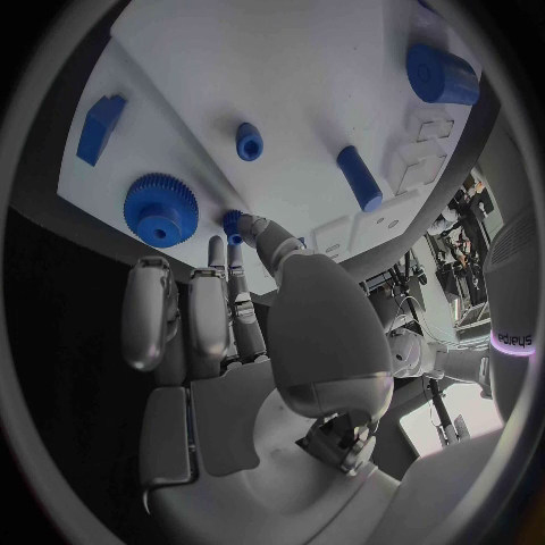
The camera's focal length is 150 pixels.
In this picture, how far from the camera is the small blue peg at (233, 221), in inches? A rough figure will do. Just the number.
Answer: 5
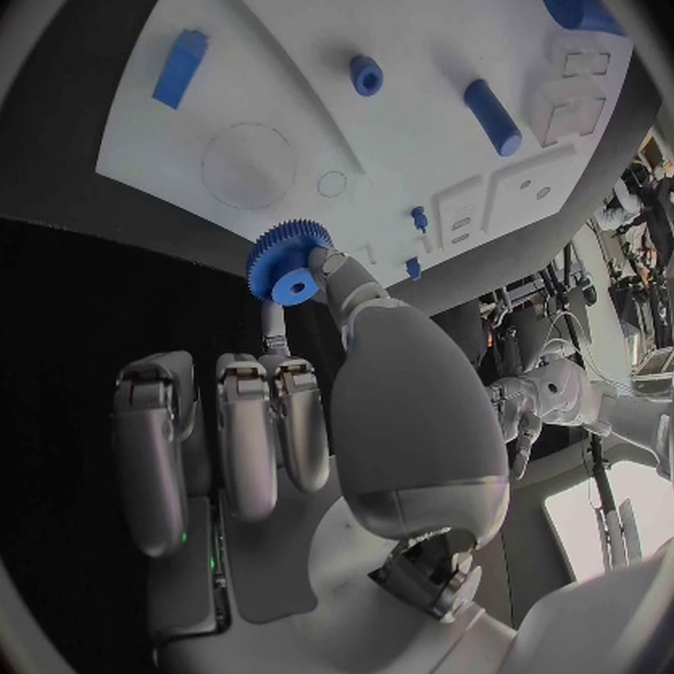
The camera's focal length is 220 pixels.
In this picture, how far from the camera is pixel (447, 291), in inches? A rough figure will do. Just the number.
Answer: 20
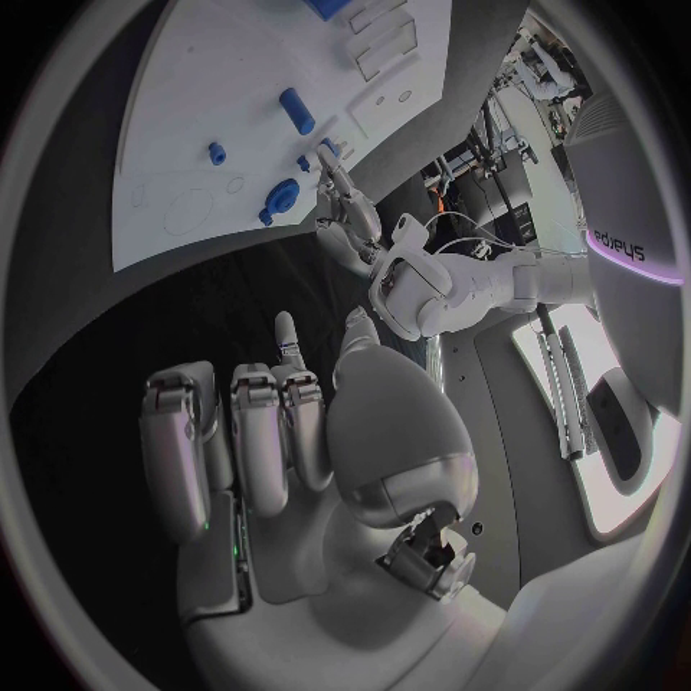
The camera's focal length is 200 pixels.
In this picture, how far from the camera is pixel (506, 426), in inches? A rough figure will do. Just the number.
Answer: 48
